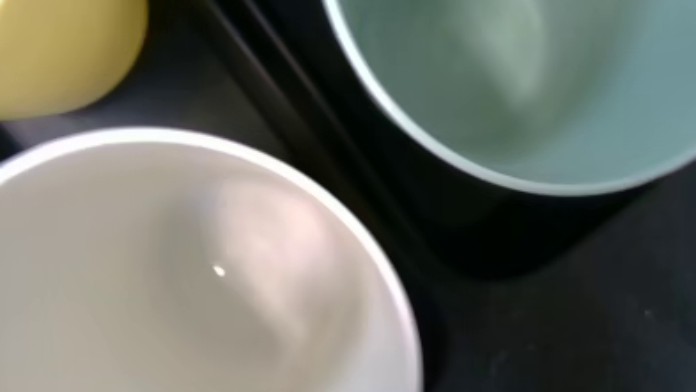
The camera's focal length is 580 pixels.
Give the 3D distance separating the point at (503,7) and the point at (556,2). Answer in a sentence.
The direct distance between the point at (503,7) and the point at (556,2) works out to 0.6 inches.
The point at (434,219): less than 10 inches from camera?
Yes
How far are the point at (241,339) and the point at (585,323) from each other? Answer in a sentence.
The estimated distance from the point at (585,323) to the point at (241,339) is 4.1 inches.
the camera and the point at (241,339) less than 4.6 inches apart?
No
